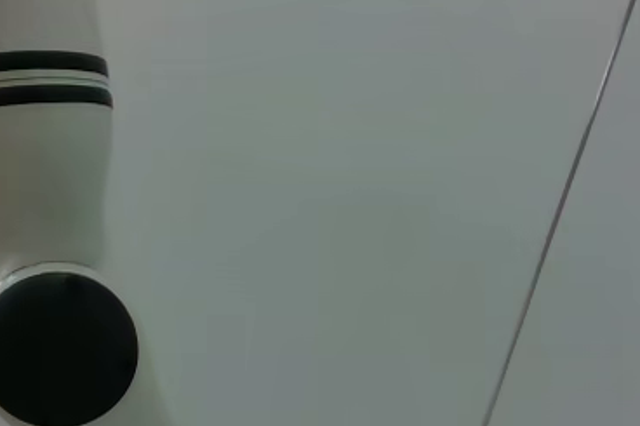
Query: Ignore everything else; how wide is the black round cap at pixel (56, 348) in inches? Number only.
Result: 2.2
